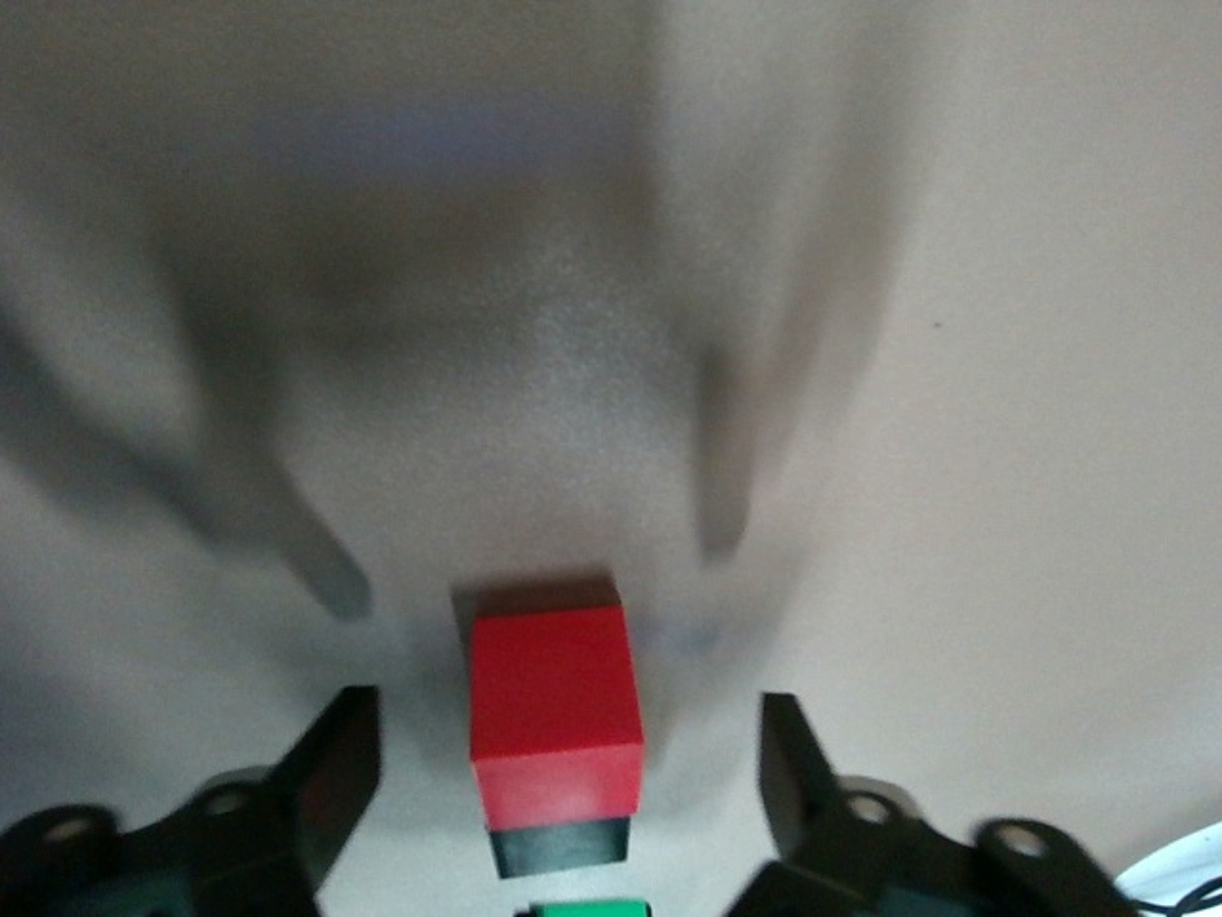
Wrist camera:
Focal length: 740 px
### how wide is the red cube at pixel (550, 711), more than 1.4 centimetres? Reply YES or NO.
YES

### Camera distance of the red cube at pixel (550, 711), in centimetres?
14.2 centimetres

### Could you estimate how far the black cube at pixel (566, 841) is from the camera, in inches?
6.3 inches

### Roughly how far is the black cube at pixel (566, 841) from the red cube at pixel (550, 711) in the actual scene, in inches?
1.5 inches

